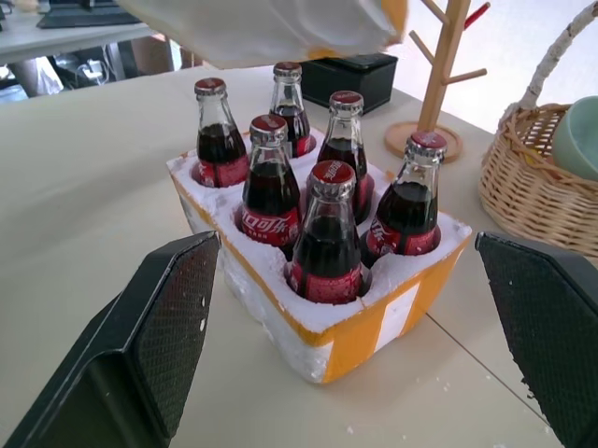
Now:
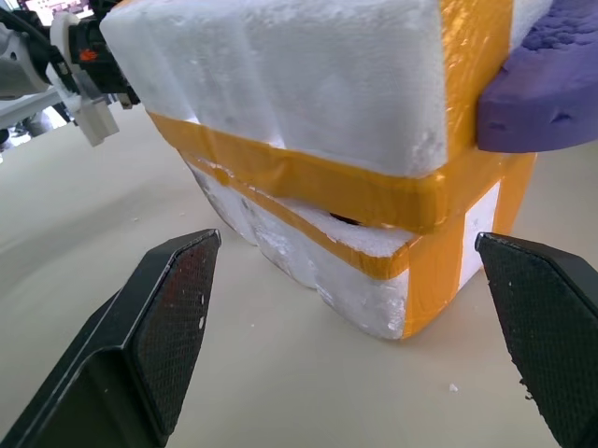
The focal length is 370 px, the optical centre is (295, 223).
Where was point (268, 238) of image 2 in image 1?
[233, 276]
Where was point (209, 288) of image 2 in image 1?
on the gripper
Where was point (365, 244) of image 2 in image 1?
[305, 318]
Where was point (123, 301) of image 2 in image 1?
on the gripper
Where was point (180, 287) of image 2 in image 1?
on the gripper
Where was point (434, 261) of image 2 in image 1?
[356, 336]
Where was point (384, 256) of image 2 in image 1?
[316, 332]
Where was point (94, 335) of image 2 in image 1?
on the gripper
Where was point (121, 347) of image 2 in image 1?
on the gripper
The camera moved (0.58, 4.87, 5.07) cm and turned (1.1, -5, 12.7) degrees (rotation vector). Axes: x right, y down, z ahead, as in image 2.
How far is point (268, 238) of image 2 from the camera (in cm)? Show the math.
Same point in image 1: (233, 276)
Lens distortion: small
Corrected for the turn = (233, 276) rotated by (-1.1, 5, -12.7) degrees = (279, 291)
Parallax in y = 291 - 238 = 53 px
Pixels from centre = 291 - 223 = 68 px
Depth = (focal length * move down - pixels from centre * move ahead) / parallax = (370 * 4.87 - 68 * 5.07) / 53 = (1801.9 - 344.76) / 53 = 1457.14 / 53 = 27.5 cm
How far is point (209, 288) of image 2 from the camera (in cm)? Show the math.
Same point in image 1: it moves with the camera, so can't triangulate
Depth by eye ≈ 9.4 cm
